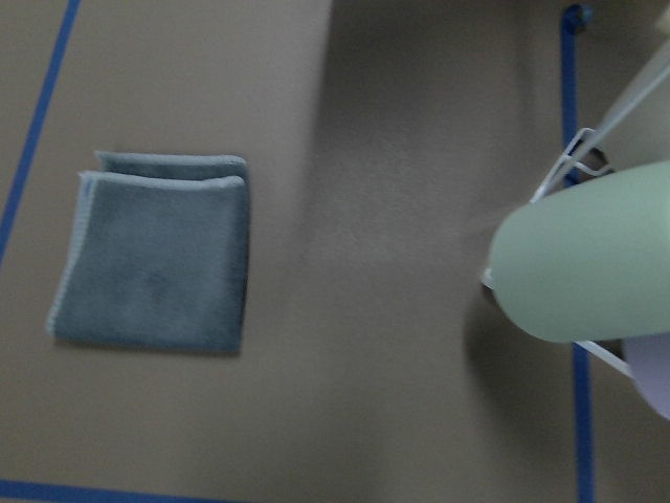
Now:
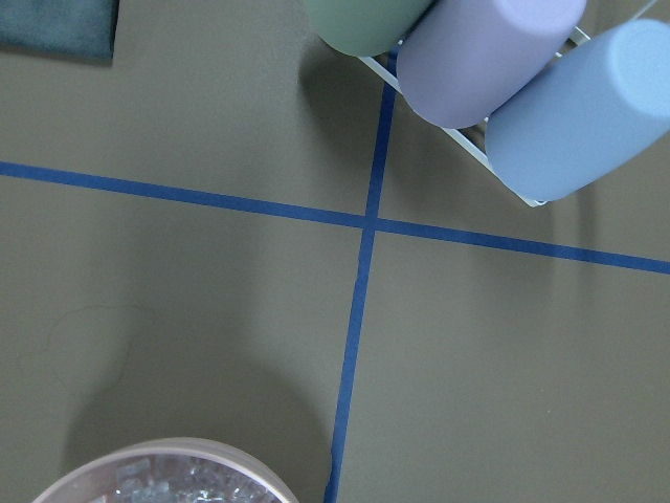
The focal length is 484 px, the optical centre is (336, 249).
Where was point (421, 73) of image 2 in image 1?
out of view
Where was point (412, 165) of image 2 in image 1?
[631, 451]
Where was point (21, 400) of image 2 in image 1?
out of view
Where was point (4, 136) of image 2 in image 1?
[115, 458]
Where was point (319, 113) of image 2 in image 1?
[497, 392]
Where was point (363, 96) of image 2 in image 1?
[548, 365]
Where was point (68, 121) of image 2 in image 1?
[191, 431]
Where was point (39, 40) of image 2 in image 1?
[159, 338]
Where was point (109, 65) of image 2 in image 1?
[237, 356]
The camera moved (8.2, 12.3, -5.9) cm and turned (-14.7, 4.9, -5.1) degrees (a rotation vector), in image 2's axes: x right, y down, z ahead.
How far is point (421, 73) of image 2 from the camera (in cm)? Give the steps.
In image 1: out of view, so can't triangulate
Depth by eye ≈ 29.6 cm
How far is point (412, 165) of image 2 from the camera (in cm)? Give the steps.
In image 1: (631, 451)
Lens distortion: small
With the camera's turn undone = (631, 451) rotated by (14.7, -4.9, 5.1) degrees = (547, 332)
Parallax in y = 332 - 165 = 167 px
Pixels from centre = 332 - 249 = 83 px
Depth = (focal length * move down - pixels from centre * move ahead) / parallax = (484 * 12.3 - 83 * (-5.9)) / 167 = (5953.2 - (-489.7)) / 167 = 6442.9 / 167 = 38.6 cm
